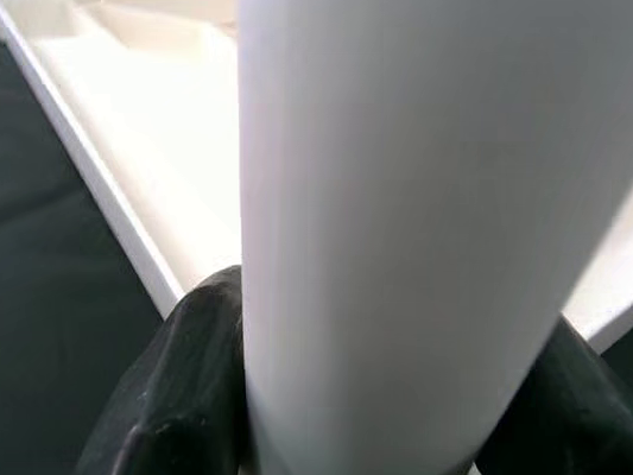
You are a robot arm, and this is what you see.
which nearer pixel [494, 437] or pixel [575, 14] = pixel [575, 14]
depth reading for pixel [322, 68] (inches) = 1.9
pixel [284, 415] depth (from camera) (inches) = 2.3
3D dist pixel [494, 437] to pixel [575, 159] (inches) = 1.5
depth of pixel [575, 159] (inches) = 1.9
viewer distance to pixel [469, 232] (inches) = 2.1
